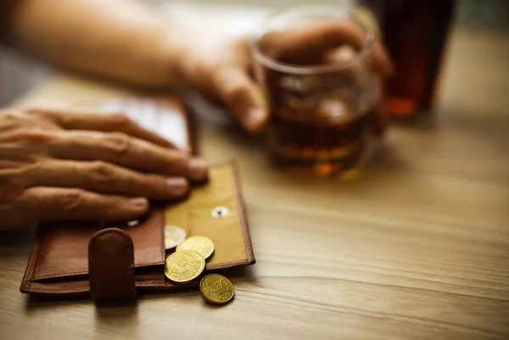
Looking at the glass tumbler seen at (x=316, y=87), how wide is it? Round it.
7 centimeters
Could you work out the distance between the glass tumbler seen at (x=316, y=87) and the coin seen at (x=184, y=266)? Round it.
18 centimeters
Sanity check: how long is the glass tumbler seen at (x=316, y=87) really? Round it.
12 centimeters
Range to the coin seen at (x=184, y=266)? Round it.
46 centimeters
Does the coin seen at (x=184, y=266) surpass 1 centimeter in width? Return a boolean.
True
